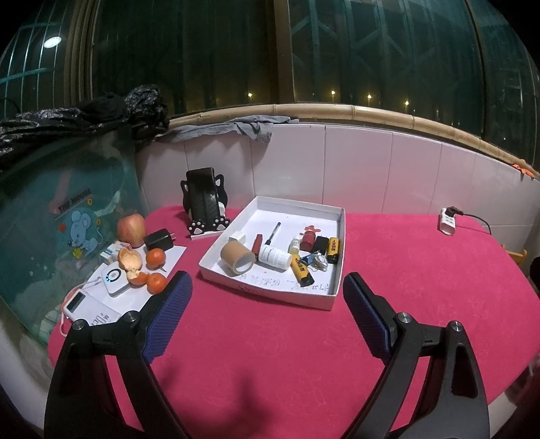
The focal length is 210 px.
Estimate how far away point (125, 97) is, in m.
0.403
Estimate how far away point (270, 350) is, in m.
0.261
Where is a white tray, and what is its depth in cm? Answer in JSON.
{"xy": [261, 215], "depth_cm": 58.6}
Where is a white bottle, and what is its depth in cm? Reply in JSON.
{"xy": [272, 256], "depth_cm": 39.7}
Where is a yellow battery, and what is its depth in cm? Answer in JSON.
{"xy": [304, 278], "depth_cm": 36.4}
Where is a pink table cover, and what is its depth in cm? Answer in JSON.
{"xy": [246, 365], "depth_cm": 23.9}
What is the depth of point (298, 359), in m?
0.245
